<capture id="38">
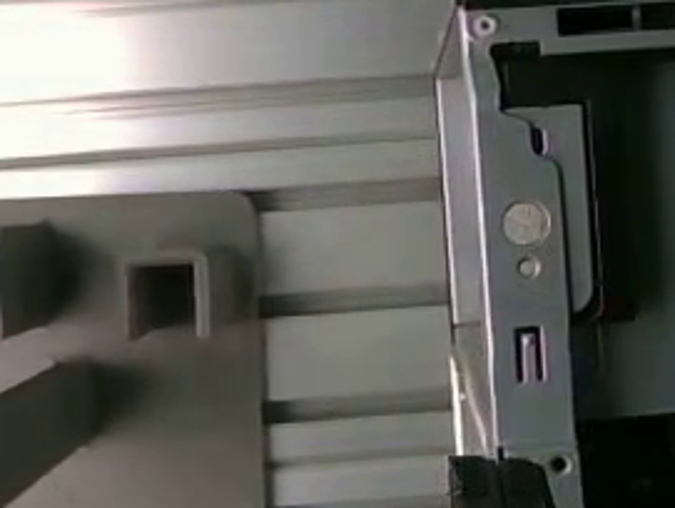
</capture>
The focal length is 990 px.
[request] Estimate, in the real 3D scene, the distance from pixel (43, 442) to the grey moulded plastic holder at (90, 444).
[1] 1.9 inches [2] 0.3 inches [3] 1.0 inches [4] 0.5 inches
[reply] [1]
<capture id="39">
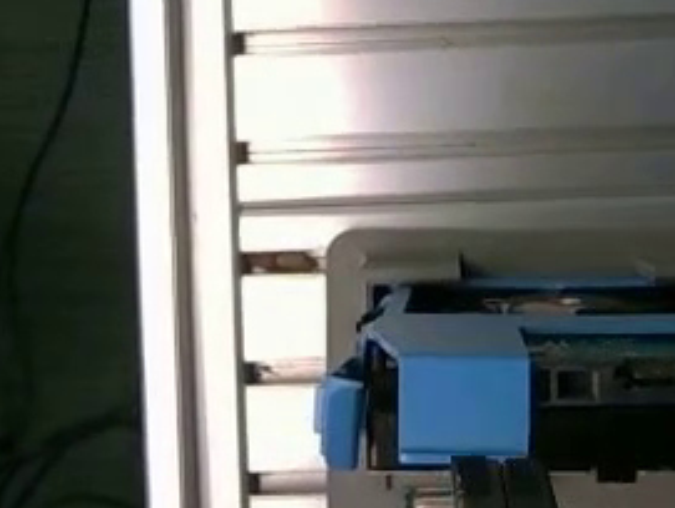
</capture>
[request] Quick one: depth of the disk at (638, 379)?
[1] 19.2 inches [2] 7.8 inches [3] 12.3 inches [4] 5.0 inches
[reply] [2]
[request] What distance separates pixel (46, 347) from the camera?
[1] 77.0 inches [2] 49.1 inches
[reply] [2]
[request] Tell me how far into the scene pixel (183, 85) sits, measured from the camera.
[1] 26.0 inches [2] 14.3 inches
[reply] [2]
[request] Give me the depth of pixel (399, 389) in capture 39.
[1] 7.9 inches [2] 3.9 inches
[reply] [1]
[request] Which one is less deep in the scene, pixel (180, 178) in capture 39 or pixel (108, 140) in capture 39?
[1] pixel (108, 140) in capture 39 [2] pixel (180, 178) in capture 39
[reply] [2]
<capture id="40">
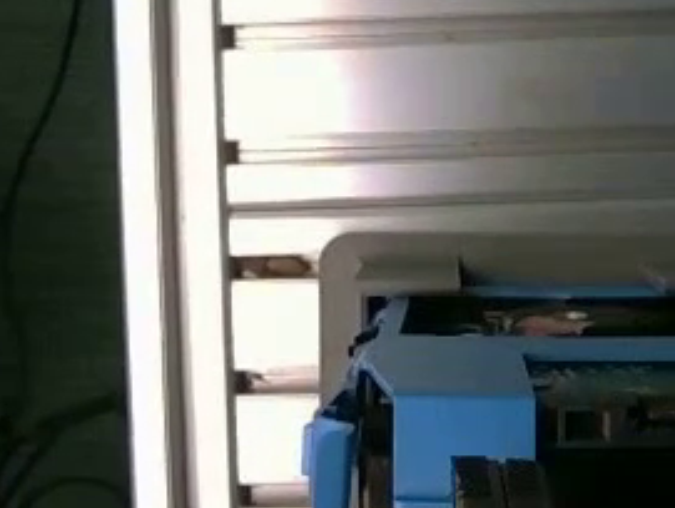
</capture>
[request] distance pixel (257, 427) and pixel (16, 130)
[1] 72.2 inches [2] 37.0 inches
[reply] [2]
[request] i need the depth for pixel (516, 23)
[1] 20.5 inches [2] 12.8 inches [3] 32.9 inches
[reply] [2]
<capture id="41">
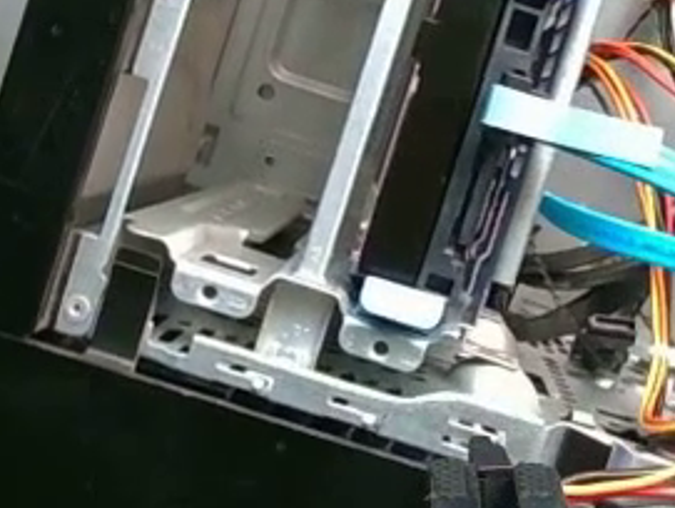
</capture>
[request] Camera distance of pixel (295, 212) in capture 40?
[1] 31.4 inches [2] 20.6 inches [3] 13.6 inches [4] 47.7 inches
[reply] [3]
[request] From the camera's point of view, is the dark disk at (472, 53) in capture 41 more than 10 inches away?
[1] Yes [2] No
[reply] [2]
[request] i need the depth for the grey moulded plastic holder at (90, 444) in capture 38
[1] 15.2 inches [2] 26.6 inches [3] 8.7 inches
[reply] [1]
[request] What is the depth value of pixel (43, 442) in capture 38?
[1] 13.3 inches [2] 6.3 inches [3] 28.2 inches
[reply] [1]
